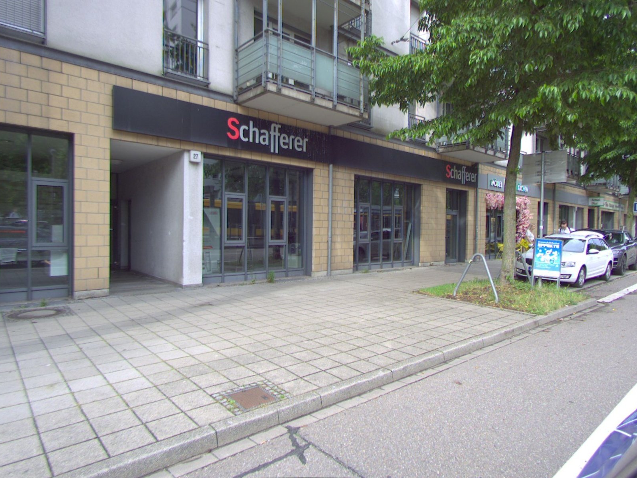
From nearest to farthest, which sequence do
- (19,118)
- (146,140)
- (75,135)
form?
(19,118) < (75,135) < (146,140)

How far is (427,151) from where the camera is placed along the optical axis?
14.7m

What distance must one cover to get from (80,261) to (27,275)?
91.2 inches

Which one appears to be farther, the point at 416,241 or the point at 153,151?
the point at 416,241

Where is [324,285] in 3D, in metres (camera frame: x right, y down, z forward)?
(0.14, 1.07, 9.53)

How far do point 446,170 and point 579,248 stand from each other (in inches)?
202

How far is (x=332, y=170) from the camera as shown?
11322 millimetres

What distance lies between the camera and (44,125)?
6812 millimetres

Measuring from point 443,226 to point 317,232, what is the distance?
6501mm

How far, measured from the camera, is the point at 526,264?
34.6 feet

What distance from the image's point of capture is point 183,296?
7.87 m

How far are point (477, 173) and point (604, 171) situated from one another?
10.6 meters

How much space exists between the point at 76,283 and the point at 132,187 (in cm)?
483

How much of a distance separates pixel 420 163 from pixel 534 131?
4.74m

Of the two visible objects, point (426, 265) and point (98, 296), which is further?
point (426, 265)

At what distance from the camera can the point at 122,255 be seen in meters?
12.4

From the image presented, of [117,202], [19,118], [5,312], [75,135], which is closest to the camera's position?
[5,312]

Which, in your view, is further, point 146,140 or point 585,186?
point 585,186

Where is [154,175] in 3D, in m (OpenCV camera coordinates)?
(-4.21, -1.56, 10.01)

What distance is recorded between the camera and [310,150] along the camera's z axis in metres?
10.7

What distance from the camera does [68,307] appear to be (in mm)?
6552

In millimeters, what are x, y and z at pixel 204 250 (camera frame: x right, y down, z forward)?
(-3105, 297, 10626)

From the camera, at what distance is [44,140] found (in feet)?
25.6
